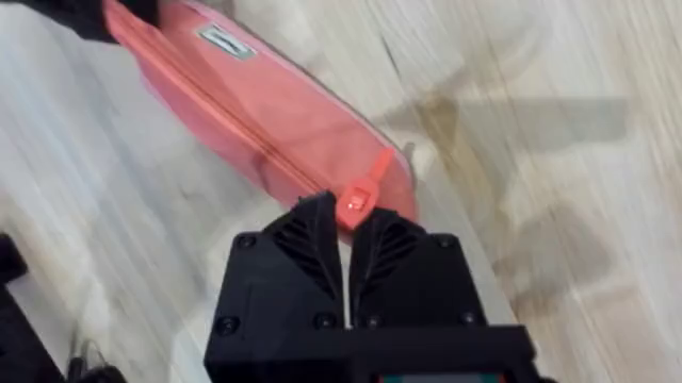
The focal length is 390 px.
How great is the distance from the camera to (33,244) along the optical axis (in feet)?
1.26

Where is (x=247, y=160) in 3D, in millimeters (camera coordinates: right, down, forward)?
(-72, -19, 285)

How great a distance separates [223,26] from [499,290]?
0.970ft

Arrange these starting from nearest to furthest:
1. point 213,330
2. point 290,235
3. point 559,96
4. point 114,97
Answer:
point 213,330 → point 290,235 → point 559,96 → point 114,97

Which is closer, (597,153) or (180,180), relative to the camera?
(597,153)

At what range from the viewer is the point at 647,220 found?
0.28 metres

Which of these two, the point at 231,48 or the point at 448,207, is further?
the point at 448,207

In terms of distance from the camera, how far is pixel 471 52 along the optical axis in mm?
280

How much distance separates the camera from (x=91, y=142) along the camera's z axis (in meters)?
0.35

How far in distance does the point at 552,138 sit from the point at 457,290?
193 mm

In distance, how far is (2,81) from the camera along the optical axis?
35.0 cm

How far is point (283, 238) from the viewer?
16.9cm

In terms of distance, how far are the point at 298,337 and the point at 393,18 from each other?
0.24 m

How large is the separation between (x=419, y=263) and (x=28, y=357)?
46.2 cm

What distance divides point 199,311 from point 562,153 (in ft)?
1.11

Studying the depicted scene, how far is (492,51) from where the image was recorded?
0.28 m

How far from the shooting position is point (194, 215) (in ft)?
1.14

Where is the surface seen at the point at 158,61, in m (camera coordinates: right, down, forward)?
(-0.125, -0.083, 0.259)

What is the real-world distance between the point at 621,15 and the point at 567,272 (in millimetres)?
187

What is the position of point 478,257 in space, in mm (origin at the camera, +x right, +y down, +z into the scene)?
(106, 57, 311)

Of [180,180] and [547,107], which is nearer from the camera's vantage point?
[547,107]

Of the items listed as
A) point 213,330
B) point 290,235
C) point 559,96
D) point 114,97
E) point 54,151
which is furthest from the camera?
point 54,151

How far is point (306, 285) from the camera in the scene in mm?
142
